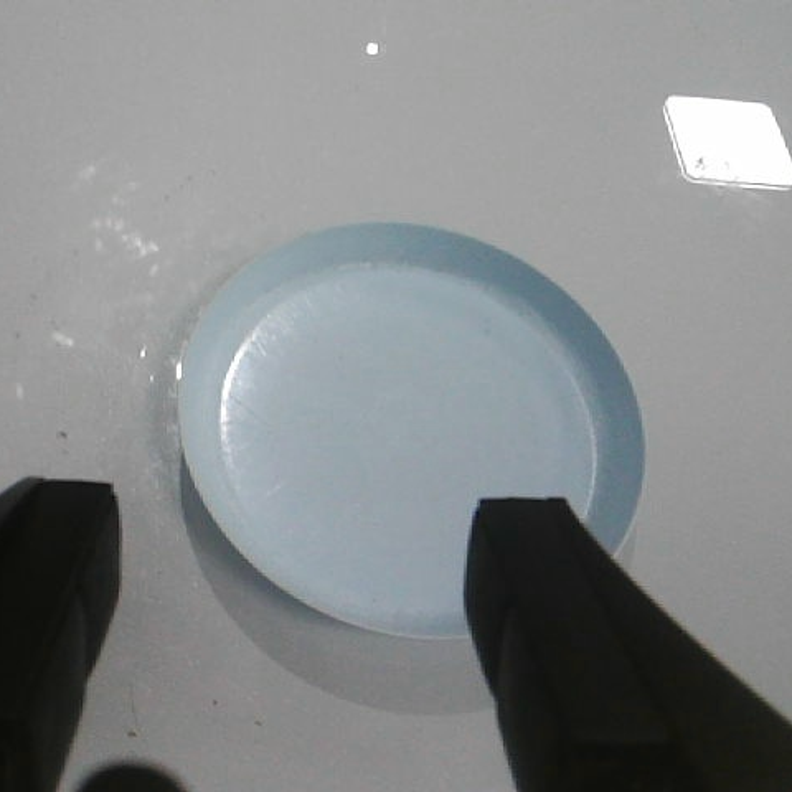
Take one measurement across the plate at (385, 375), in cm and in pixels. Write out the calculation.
Actual size ≈ 18.0 cm
Edges: (219, 527), (590, 318)
Size in pixels = √((590 - 219)² + (527 - 318)²) = 426 px
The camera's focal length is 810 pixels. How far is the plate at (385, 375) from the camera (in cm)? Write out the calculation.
Depth = focal length × actual size / size in pixels = 810 × 18.0 / 426 = 34.2 cm
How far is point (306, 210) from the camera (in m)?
0.394
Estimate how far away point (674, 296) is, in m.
0.383
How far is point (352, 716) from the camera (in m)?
0.273
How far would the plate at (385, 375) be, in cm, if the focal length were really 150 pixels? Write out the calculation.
Depth = focal length × actual size / size in pixels = 150 × 18.0 / 426 = 6.3 cm
